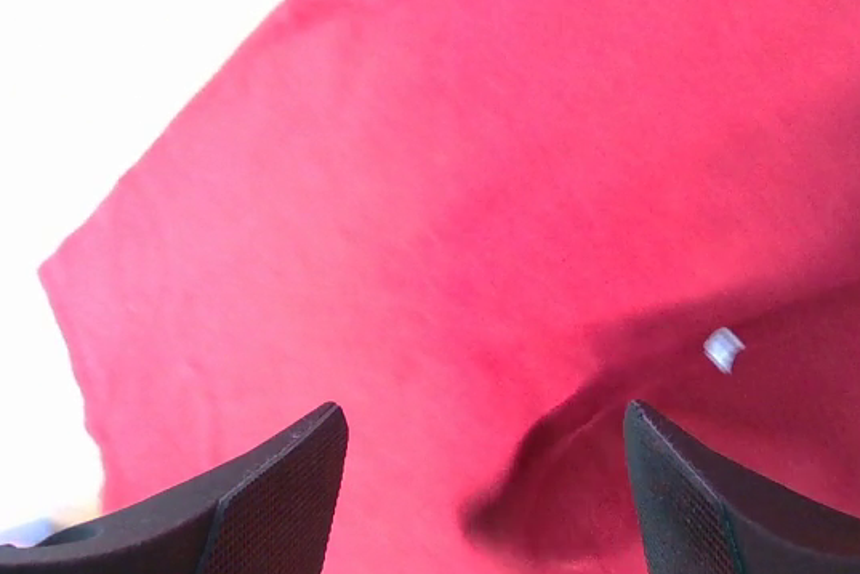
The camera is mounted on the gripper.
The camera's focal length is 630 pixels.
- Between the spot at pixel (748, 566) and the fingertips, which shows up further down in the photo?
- the spot at pixel (748, 566)
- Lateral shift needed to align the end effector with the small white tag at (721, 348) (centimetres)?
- right 6.1 centimetres
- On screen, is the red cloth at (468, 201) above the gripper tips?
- yes
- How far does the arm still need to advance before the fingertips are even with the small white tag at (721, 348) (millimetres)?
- 18 millimetres
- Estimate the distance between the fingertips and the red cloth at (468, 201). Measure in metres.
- 0.081 metres
